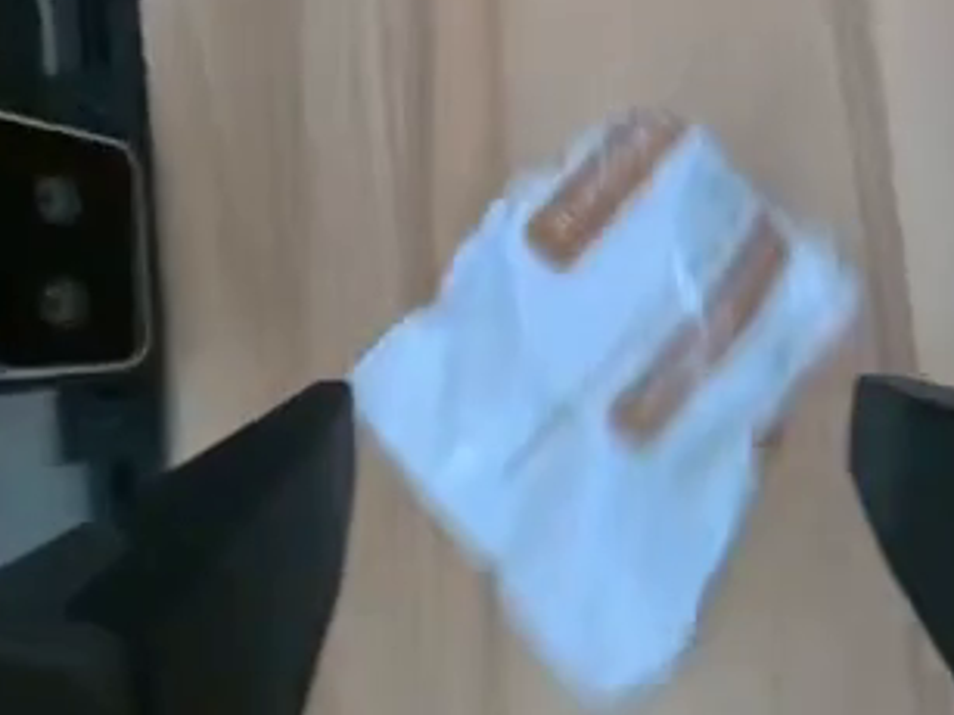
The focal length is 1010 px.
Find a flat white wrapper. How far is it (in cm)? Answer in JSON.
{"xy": [616, 377], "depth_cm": 15.9}
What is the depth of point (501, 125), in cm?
18.7
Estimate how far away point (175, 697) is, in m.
0.068
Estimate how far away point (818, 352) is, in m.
0.173
